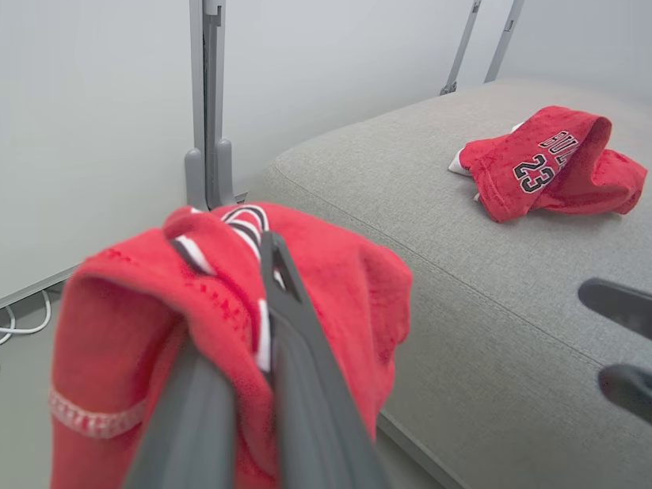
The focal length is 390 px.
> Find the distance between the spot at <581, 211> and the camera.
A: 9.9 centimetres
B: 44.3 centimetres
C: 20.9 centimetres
B
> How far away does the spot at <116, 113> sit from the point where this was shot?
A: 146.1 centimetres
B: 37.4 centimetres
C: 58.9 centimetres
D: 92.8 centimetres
C
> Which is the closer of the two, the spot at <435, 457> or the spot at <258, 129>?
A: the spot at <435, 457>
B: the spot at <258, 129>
A
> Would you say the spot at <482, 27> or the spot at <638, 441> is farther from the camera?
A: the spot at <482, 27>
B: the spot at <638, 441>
A
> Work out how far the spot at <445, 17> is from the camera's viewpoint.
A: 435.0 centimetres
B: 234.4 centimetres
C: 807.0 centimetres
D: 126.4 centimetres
D
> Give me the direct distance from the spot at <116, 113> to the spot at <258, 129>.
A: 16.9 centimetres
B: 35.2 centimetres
B
